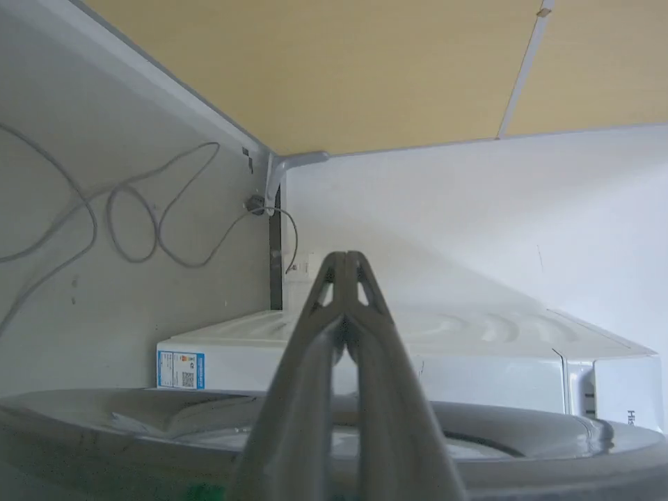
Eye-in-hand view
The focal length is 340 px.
Prompt: Any idea how far pixel 494,306 is from pixel 218,318 in m?
Response: 0.755

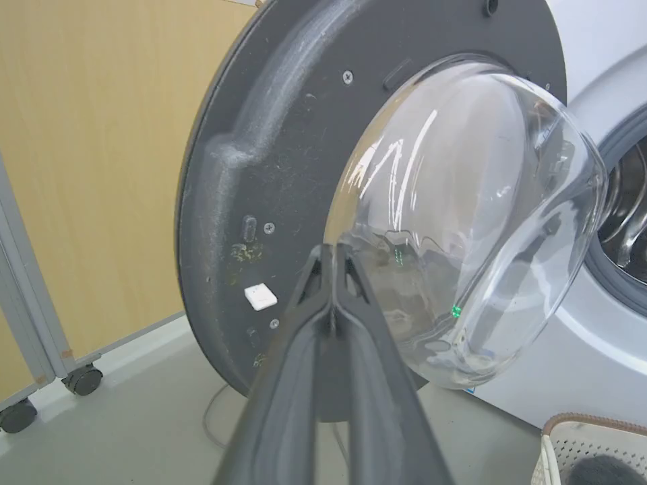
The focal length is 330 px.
Prompt: Any idea how far pixel 338,25 is from pixel 504,234 in m?
Response: 0.182

